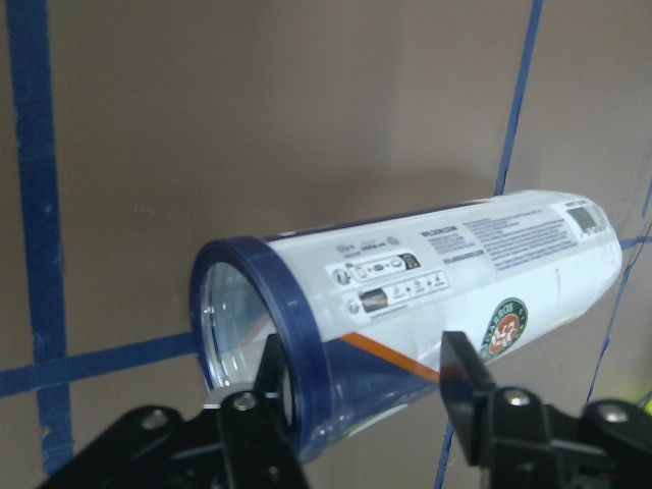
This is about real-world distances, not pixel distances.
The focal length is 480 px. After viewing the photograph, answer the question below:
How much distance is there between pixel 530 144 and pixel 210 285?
0.719ft

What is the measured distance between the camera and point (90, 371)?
0.166 m

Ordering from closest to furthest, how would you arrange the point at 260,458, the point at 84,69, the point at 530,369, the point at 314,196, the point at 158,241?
the point at 260,458, the point at 84,69, the point at 158,241, the point at 314,196, the point at 530,369

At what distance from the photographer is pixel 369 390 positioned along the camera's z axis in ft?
0.444

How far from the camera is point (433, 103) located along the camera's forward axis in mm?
231

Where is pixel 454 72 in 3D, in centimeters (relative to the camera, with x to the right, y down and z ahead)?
(5.9, -8.4, 23.4)

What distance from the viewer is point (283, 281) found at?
0.128 metres

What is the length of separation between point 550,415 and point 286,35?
14.9cm

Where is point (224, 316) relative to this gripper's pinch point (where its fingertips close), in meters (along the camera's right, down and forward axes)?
(-0.051, -0.012, 0.014)

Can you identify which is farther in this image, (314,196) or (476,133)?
(476,133)

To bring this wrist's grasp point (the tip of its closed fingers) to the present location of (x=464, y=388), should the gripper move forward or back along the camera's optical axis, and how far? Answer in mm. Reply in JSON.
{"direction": "back", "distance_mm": 30}

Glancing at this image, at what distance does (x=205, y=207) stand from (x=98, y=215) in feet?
0.119

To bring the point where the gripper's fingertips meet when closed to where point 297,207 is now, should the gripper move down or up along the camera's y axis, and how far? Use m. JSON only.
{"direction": "up", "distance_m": 0.054}

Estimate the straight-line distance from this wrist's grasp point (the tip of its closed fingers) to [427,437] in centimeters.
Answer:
19.1

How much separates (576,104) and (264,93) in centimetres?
23.1

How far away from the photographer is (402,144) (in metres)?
0.227

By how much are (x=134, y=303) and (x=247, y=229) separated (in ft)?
0.161

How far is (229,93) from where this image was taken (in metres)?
0.168

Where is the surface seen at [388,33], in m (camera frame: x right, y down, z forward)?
(0.023, -0.089, 0.203)

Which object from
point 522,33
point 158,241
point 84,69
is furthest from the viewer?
point 522,33

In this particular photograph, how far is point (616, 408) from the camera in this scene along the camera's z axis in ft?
0.345

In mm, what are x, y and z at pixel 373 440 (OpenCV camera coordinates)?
(23, 117, 282)

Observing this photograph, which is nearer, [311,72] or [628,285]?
[311,72]

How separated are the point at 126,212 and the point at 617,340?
51.1cm

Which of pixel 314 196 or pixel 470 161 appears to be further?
pixel 470 161

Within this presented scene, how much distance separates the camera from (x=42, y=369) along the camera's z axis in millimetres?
157

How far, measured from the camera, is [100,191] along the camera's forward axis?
5.97 inches
